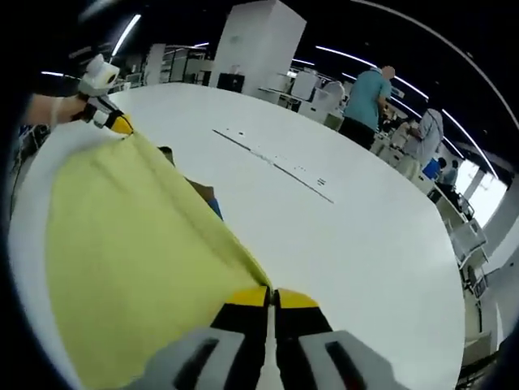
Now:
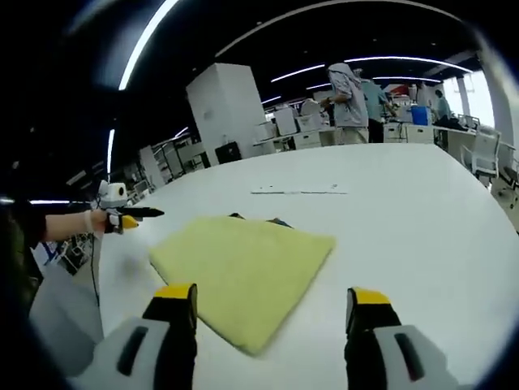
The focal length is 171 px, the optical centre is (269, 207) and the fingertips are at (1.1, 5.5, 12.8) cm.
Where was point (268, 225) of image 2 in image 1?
[190, 194]
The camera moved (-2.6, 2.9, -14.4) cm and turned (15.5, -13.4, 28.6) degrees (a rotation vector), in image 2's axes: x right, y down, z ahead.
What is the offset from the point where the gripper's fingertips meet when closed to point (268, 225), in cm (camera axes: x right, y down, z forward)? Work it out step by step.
Same point in image 1: (190, 194)
Lens distortion: small
With the camera's turn undone = (190, 194) rotated by (-15.5, 13.4, -28.6) degrees = (245, 267)
Shift in y = 267 − 225 = 42 px
Pixels from centre = 267 − 207 = 60 px
Depth = (focal length × move down − pixels from centre × move ahead) / shift = (171 × 2.9 − 60 × (-14.4)) / 42 = (495.9 − (-864)) / 42 = 1359.9 / 42 = 32.4 cm
Right of the camera = (x − centre x) × depth / focal length = (268 − 269) × 32.4 / 171 = -0.2 cm
Down from the camera = (y − centre y) × depth / focal length = (225 − 207) × 32.4 / 171 = 3.4 cm
Offset = (right, down, depth) − fingertips = (-0.2, 3.4, 32.4) − (1.1, 5.5, 12.8) = (-1.3, -2.1, 19.6) cm
Is that point where the fingertips would close? no
